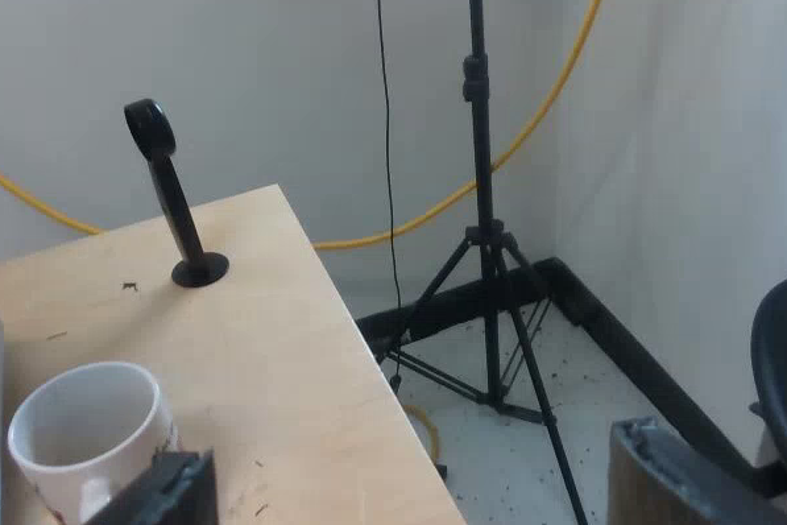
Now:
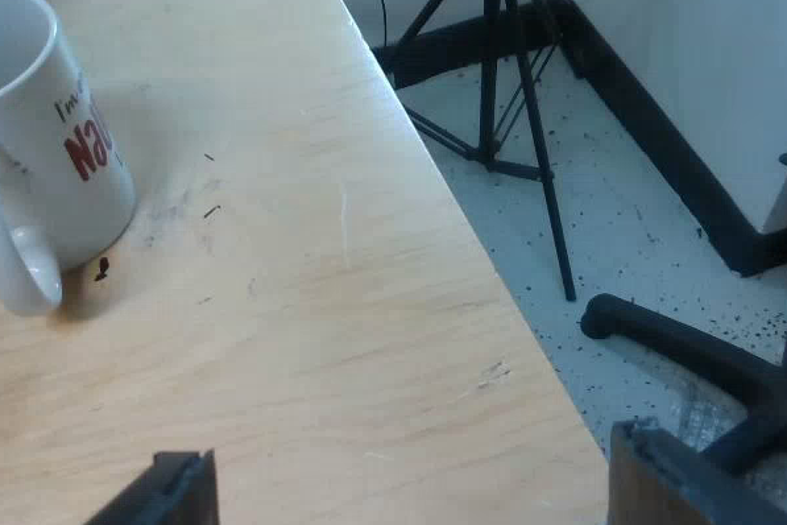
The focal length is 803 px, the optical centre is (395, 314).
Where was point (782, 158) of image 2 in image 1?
[751, 408]
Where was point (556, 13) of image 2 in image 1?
[547, 274]
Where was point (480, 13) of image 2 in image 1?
[480, 277]
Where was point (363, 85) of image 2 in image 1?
[375, 399]
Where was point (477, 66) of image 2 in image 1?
[482, 319]
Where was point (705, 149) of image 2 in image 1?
[693, 390]
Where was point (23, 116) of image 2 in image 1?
[134, 460]
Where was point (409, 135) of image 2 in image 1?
[412, 439]
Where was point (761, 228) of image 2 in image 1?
[754, 463]
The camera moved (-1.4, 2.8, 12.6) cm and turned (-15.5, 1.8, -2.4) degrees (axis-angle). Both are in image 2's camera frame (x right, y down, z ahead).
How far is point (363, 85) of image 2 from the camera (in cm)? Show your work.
Match in image 1: (375, 399)
Lens distortion: small
With the camera's turn undone = (375, 399) rotated by (15.5, -1.8, 2.4) degrees = (350, 179)
Disparity in y = 179 - 85 = 94 px
Pixels from centre = 179 - 314 = -135 px
Depth = (focal length × move down - pixels from centre × move ahead) / disparity = (803 × 2.8 - (-135) × 12.6) / 94 = (2248.4 - (-1701)) / 94 = 3949.4 / 94 = 42.0 cm
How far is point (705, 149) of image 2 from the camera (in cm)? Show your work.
Match in image 1: (693, 390)
Lens distortion: small
With the camera's turn undone = (693, 390) rotated by (15.5, -1.8, 2.4) degrees = (668, 183)
Disparity in x = 668 - 705 = -37 px
Pixels from centre = 668 - 395 = 273 px
Depth = (focal length × move right - pixels from centre × move ahead) / disparity = (803 × (-1.4) - 273 × 12.6) / (-37) = (-1124.2 - 3439.8) / (-37) = -4564 / (-37) = 123.4 cm
